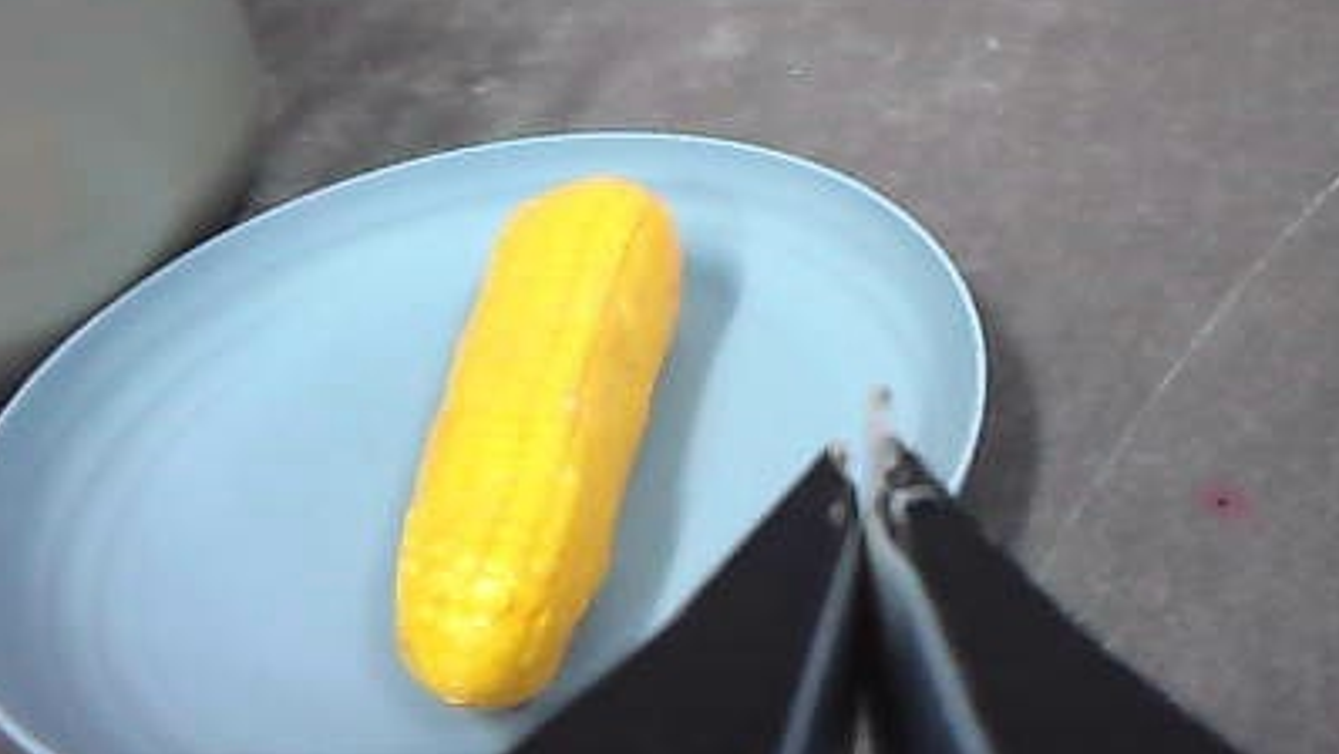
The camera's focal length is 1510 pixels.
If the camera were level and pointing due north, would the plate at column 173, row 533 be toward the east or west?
West.
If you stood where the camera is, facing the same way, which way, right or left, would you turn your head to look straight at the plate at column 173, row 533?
Left.
